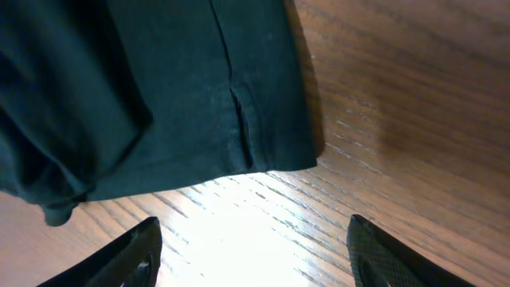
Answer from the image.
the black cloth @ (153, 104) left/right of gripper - left
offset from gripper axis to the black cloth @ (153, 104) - 6.1 cm to the left / 2.7 cm up
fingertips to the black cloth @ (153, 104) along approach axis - 8.0 cm
